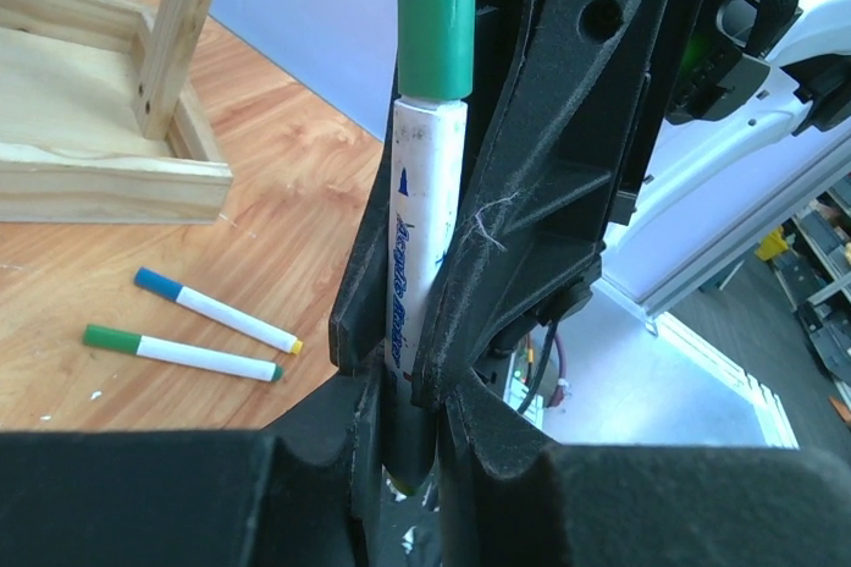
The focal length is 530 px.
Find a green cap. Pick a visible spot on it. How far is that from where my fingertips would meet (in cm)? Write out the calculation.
Where the fingertips would meet: pixel (413, 351), depth ~ 14.9 cm
Green cap: pixel (440, 16), depth ~ 7.8 cm
Forward = object depth - fingertip depth = 7.8 - 14.9 = -7.1 cm
Right of the fingertips ~ 0.4 cm
Down from the fingertips ~ -5.8 cm
Distance = sqrt(forward**2 + right**2 + down**2) = sqrt((-7.1)**2 + 0.4**2 + (-5.8)**2) = 9.2 cm
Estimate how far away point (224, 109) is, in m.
0.543
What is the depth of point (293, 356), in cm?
38.9
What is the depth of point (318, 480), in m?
0.045
